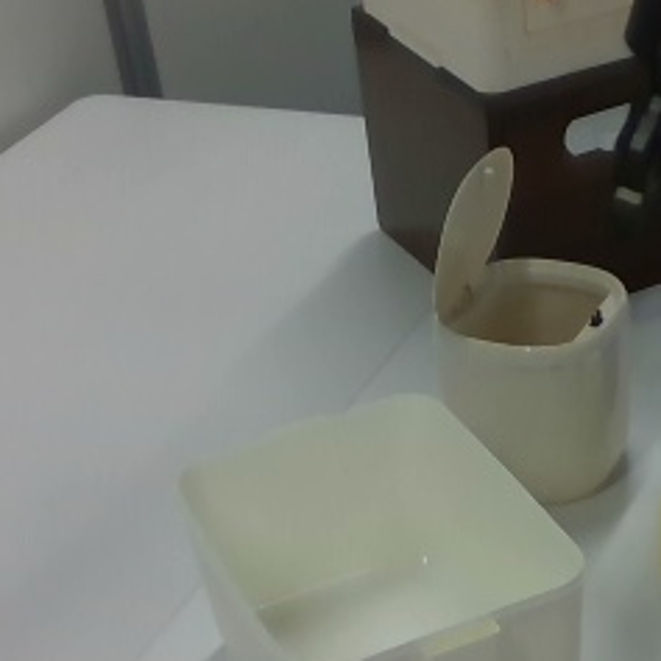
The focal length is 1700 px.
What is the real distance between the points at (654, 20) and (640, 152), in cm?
7.7
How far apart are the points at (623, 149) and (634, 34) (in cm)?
6.8
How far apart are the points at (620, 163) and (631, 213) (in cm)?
6.4
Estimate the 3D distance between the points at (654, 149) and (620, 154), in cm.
2.3
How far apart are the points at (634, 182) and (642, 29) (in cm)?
10.1
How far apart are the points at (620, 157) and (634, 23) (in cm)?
8.0
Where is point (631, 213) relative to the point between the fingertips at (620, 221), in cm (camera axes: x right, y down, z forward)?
0.6, -0.1, -2.3
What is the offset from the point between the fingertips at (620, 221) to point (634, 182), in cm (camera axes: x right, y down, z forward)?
0.6, -1.5, -5.7
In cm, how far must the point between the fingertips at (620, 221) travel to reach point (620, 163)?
8.5
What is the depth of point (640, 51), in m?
1.03
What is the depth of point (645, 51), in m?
1.03
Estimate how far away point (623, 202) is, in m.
1.12
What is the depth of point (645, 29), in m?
1.02
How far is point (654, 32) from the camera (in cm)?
101.9
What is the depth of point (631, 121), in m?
1.08
